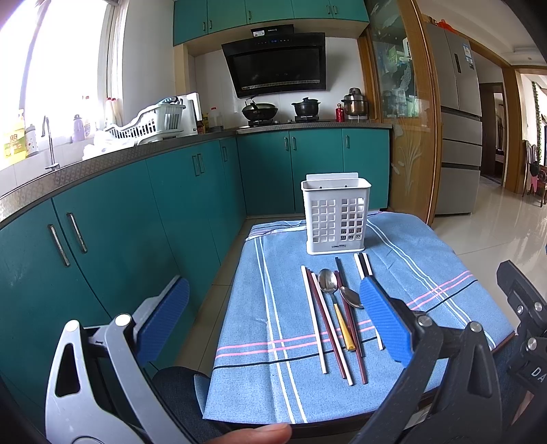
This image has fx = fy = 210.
(1) Measure how far the yellow handle seen at (343, 327) and the white perforated utensil holder seen at (336, 218) are from each other.
(1) 16.4 inches (2) 29.5 inches (3) 5.1 inches (4) 9.1 inches
Solution: 4
(2) Camera distance of the blue striped cloth seen at (274, 328)?
(1) 11.8 inches (2) 6.0 inches
Solution: 1
(3) What's the depth to the yellow handle seen at (343, 327)?
(1) 10.8 inches (2) 5.3 inches
Solution: 1
(4) Depth estimate for the white perforated utensil holder seen at (336, 218), please.
(1) 10.1 inches (2) 17.1 inches
Solution: 2
(5) Range to point (241, 86)?
(1) 141.4 inches (2) 289.1 inches (3) 69.2 inches
Solution: 3
(6) What is the depth value of point (284, 356)?
(1) 20.2 inches (2) 9.8 inches
Solution: 2
